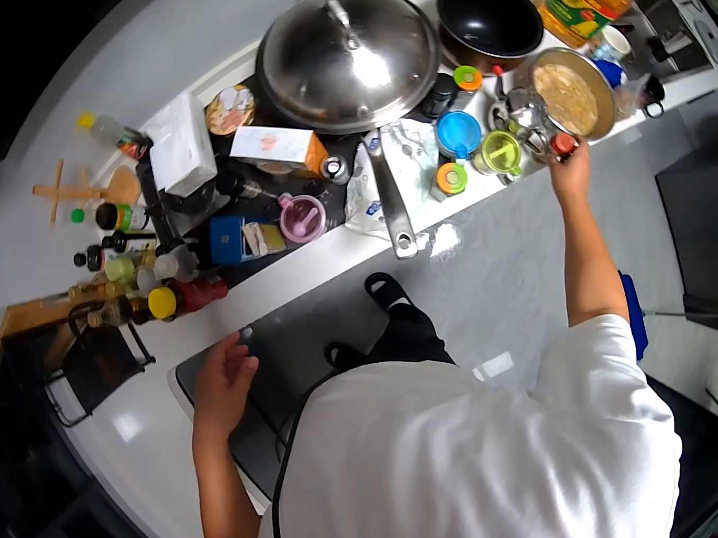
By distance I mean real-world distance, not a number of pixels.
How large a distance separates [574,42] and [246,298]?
1.07 metres

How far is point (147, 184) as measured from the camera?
0.70 metres

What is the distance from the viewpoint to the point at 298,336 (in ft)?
5.20

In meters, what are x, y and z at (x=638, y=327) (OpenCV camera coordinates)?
(1.435, 0.310, 1.190)

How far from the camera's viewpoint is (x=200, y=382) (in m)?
0.39

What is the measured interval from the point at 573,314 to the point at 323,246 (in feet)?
1.60

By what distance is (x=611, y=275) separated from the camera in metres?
0.35

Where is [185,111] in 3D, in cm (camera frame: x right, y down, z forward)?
(-37.1, -32.4, 54.6)

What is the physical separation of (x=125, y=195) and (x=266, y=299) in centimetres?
49.1

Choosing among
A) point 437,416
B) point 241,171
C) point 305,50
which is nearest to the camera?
point 437,416

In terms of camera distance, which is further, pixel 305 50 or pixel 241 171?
pixel 241 171

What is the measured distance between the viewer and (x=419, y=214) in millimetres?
641

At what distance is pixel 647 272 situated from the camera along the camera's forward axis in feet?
4.12

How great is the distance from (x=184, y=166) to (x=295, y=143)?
247mm

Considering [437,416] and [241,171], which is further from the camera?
[241,171]

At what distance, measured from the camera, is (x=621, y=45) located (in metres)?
0.47

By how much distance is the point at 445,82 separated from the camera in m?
0.50

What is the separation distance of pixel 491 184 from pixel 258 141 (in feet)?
1.58

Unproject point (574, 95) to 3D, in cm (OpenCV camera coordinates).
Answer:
(49.1, -41.4, 55.2)

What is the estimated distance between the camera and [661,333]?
1249 mm

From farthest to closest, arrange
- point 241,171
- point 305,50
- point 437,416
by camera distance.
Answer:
point 241,171
point 305,50
point 437,416

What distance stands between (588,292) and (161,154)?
2.639 feet
